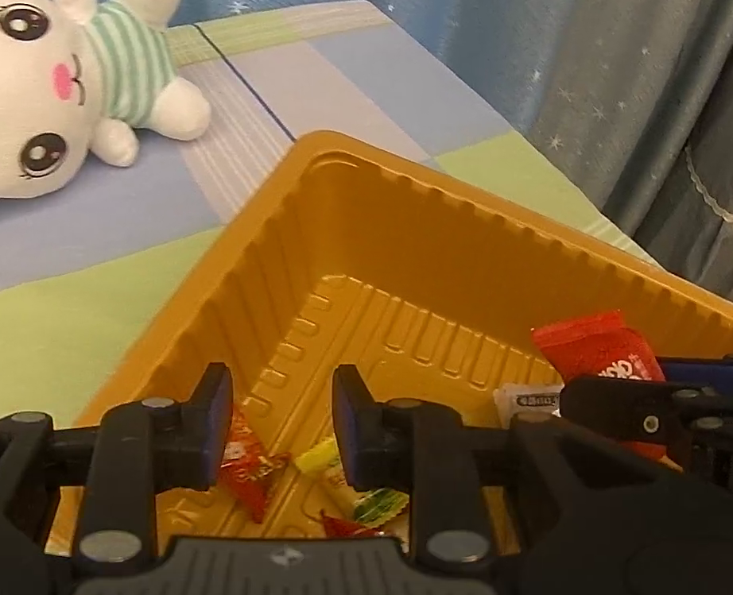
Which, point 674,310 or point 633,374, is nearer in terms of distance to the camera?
point 633,374

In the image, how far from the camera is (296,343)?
28.1 cm

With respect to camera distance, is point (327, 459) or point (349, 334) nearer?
point (327, 459)

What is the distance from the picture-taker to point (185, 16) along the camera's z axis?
517mm

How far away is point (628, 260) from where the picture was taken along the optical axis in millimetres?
259

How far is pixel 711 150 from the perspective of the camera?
1.086 metres

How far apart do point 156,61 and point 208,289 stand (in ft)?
0.643

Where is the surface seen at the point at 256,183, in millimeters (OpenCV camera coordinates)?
(-66, -69, 350)

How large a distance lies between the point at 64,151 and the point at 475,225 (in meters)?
0.222

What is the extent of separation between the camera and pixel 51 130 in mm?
276

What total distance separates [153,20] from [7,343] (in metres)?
0.217

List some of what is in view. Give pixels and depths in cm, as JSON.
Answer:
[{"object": "yellow-green candy", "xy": [316, 458], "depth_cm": 24.1}, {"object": "red candy", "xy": [249, 464], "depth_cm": 21.9}, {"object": "gold plastic tray", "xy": [380, 223], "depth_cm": 28.6}]

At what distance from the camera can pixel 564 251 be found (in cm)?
26.2

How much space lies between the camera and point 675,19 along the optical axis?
922 millimetres

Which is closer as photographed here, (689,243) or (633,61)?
(633,61)

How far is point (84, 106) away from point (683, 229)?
126.7cm

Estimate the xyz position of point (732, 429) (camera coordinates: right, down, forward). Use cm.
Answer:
(9.0, 3.4, 12.2)

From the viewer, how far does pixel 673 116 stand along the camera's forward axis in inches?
43.86
